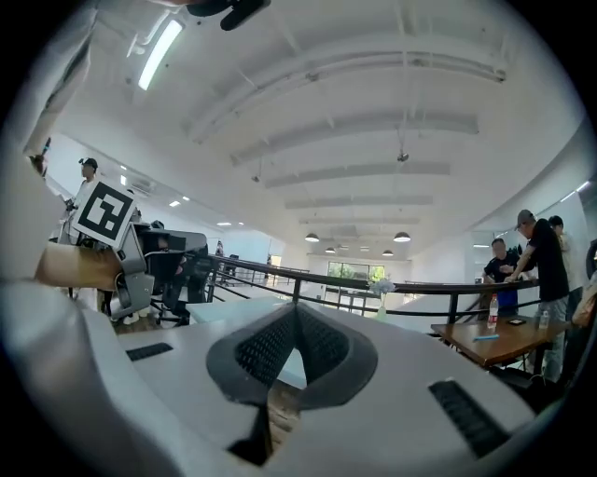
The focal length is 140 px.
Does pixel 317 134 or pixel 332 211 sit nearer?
pixel 317 134

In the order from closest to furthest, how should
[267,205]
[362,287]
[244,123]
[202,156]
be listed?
[362,287]
[244,123]
[202,156]
[267,205]

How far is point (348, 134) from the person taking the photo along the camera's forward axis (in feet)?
7.32

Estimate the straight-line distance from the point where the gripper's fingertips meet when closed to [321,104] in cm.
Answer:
288.7

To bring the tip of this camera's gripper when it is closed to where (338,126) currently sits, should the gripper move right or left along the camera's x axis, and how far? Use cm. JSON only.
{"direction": "right", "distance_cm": 75.0}

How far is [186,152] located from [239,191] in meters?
1.89

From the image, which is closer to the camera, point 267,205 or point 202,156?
point 202,156

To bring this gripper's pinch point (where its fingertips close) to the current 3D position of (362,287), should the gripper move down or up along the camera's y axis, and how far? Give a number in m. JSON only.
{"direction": "down", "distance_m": 0.382}

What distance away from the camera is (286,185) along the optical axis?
4.37m

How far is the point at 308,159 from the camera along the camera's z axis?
3.25 m

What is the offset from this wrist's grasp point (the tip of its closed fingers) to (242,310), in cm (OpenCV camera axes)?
(-32.6, 39.2, 62.1)

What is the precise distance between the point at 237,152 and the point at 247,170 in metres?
0.64

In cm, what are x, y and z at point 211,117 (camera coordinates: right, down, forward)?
(-166.8, -221.2, 194.1)

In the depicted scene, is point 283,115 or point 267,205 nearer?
point 283,115

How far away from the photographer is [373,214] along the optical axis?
4833 mm

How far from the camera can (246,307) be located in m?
0.79

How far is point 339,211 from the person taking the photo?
5171mm

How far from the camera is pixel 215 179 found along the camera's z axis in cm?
348.3

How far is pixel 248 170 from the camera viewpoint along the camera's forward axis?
378.1 cm

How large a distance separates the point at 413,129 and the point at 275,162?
10.438 ft

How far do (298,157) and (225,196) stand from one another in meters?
2.45

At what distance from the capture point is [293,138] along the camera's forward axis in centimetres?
268.8

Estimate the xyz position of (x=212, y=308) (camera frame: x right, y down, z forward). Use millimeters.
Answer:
(-469, 402, 635)

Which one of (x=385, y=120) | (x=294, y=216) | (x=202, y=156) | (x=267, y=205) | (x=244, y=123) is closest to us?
(x=385, y=120)

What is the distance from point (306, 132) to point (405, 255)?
6.18 m

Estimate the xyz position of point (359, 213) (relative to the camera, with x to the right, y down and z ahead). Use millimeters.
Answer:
(2246, -770, 4988)

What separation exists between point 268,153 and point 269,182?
1.36m
